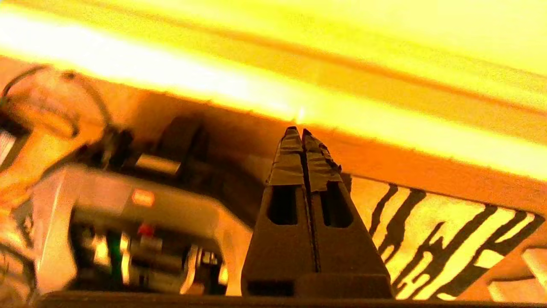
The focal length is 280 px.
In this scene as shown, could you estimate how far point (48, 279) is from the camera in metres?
0.49

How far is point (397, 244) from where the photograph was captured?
2.381ft

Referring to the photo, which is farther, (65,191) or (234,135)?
(234,135)

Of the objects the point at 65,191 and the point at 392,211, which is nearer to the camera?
the point at 65,191

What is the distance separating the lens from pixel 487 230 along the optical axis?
0.69m

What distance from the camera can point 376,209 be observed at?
692 millimetres

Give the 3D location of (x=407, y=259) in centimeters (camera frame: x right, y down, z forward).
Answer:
(35.8, 28.4, 74.1)

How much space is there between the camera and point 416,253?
73.0 centimetres

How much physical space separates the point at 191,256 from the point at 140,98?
33.9 centimetres

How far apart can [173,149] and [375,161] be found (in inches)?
17.18

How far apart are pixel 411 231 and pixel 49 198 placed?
0.78 m

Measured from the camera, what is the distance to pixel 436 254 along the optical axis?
0.73 meters

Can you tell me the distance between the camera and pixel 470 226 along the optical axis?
2.260 ft

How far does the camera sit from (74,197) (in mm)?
428

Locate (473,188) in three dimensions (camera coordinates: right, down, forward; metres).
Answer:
(0.468, 0.077, 0.640)

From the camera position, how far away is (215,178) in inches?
17.86

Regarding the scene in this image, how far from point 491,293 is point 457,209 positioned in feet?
0.96

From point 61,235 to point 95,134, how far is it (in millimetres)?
212

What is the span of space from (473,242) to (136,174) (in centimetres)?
80.5

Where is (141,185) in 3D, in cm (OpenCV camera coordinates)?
(-20.5, 4.6, 41.9)

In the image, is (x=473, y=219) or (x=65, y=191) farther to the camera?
(x=473, y=219)
